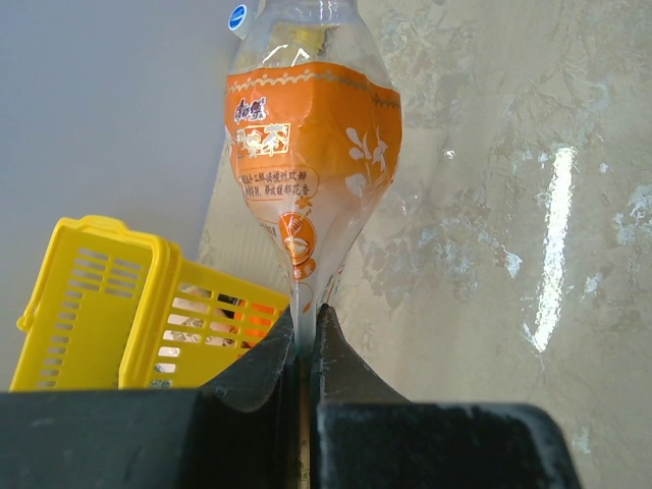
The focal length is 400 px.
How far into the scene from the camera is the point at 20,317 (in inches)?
20.77

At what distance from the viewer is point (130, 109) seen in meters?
0.657

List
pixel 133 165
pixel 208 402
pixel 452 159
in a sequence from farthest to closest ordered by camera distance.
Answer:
pixel 133 165 → pixel 452 159 → pixel 208 402

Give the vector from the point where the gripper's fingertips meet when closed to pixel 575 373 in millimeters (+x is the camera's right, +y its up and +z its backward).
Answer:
(216, -83, -189)

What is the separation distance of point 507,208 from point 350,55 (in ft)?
1.164

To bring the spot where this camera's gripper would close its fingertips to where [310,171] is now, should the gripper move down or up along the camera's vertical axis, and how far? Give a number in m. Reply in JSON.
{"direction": "up", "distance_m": 0.041}

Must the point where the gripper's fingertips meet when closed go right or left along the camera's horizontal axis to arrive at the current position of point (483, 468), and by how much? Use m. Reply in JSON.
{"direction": "right", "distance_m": 0.019}

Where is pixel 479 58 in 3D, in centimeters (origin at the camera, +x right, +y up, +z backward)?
(17.5, 22.5, -46.8)

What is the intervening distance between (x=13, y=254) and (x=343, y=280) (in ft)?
1.514

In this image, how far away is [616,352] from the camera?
0.323 m

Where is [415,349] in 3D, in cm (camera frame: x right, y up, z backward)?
(9.0, -11.2, -43.3)

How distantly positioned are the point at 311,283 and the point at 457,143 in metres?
0.416

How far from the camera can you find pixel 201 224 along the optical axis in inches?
30.02

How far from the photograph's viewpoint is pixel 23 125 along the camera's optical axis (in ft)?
1.803

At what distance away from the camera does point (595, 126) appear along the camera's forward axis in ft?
1.224

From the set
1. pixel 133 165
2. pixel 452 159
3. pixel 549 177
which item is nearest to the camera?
pixel 549 177

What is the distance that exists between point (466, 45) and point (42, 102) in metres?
0.589

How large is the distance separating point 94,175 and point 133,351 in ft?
1.337

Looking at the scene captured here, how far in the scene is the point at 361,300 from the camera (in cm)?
49.3

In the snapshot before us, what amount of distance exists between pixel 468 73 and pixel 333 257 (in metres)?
0.459

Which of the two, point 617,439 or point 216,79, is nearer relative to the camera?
point 617,439

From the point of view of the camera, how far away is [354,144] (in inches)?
3.73

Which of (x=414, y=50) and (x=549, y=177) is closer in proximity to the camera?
(x=549, y=177)

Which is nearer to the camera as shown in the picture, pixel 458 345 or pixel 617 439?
pixel 617 439

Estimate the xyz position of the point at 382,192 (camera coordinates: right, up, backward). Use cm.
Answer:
(1.4, 1.6, -11.2)

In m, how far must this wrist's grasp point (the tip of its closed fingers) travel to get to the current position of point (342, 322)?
0.361

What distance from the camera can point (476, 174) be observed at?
43.7 cm
